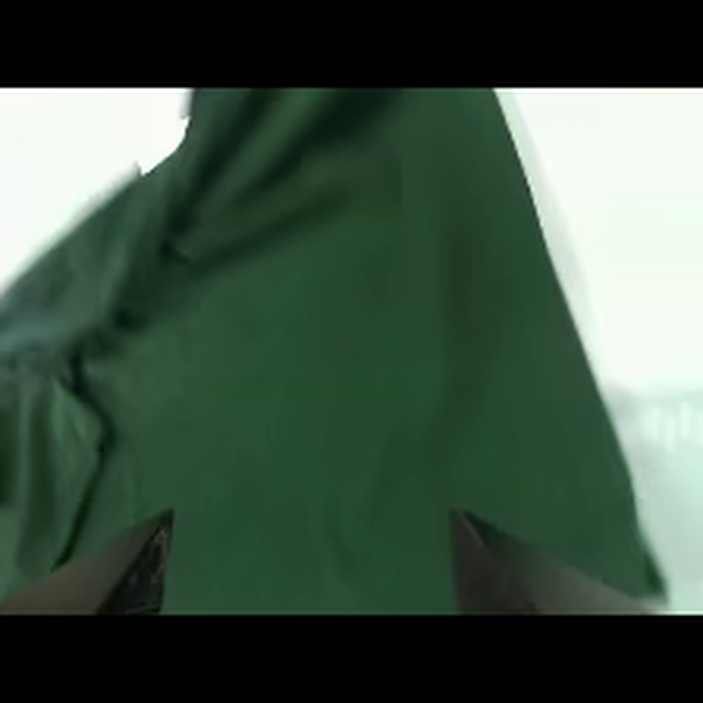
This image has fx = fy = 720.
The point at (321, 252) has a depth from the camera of 384 millimetres.
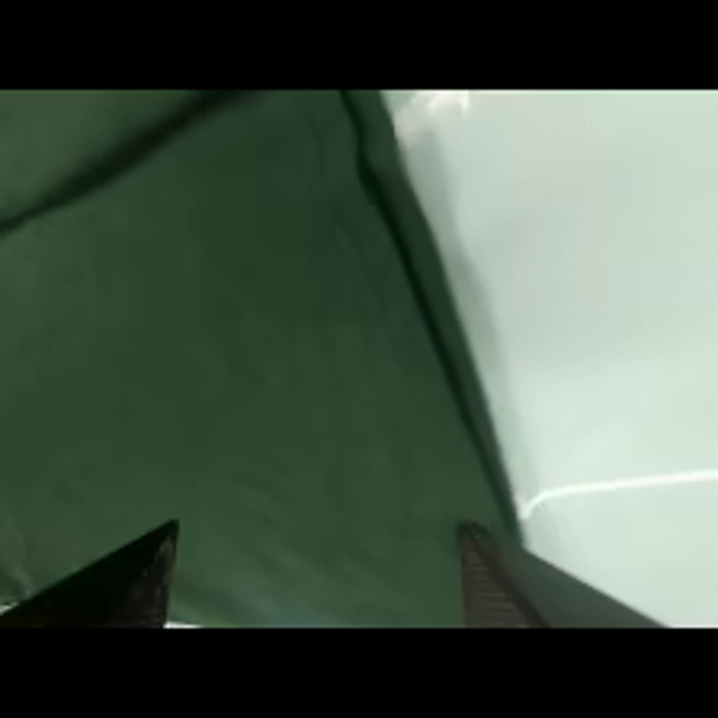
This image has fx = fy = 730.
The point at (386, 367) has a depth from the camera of 239 millimetres.
